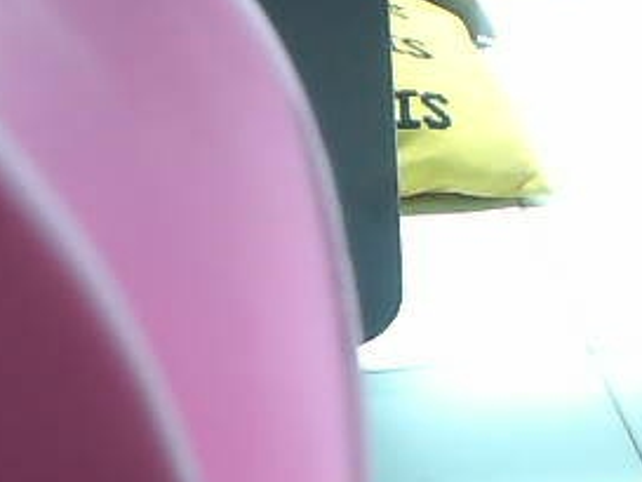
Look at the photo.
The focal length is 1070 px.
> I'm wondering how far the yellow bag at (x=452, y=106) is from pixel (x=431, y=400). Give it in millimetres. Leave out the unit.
277
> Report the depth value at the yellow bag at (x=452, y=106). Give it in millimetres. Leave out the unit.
763
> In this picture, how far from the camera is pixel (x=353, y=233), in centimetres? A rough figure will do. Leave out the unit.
52
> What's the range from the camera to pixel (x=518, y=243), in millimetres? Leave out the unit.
699
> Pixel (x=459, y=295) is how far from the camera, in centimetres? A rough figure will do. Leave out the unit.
65
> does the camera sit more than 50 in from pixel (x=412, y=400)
No
